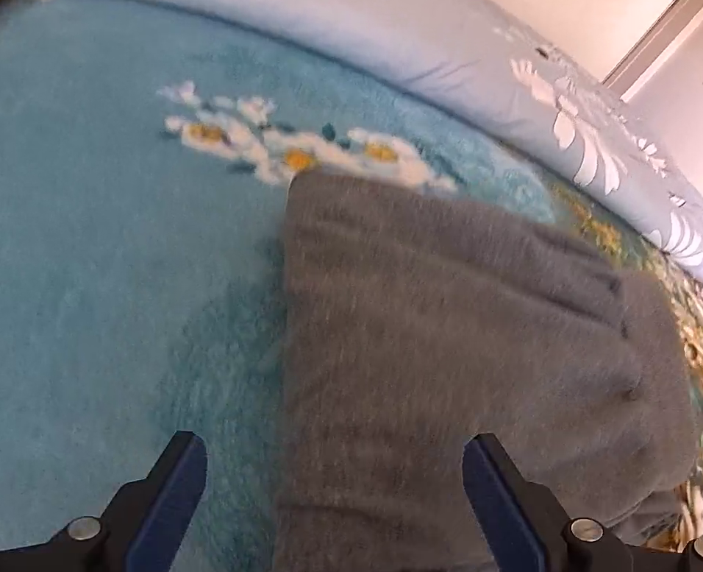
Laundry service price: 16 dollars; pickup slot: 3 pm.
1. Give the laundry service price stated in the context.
The laundry service price is 16 dollars.
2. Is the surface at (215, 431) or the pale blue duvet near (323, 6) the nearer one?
The surface at (215, 431)
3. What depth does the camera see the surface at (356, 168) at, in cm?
Around 32 centimeters
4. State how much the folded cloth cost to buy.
Can't tell from the photo
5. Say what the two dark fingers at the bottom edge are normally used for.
Gripping and picking things up
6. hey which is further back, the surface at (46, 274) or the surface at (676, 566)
The surface at (46, 274)
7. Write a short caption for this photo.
Folded cloth on floral bedding
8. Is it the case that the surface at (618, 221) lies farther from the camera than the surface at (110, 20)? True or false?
True
